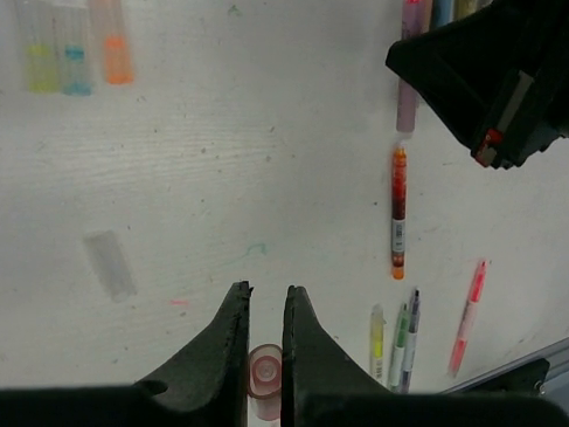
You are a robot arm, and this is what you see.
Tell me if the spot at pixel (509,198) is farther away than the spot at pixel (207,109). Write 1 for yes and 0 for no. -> 1
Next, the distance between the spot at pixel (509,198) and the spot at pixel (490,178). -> 1.7 in
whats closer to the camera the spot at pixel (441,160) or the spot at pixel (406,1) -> The spot at pixel (406,1)
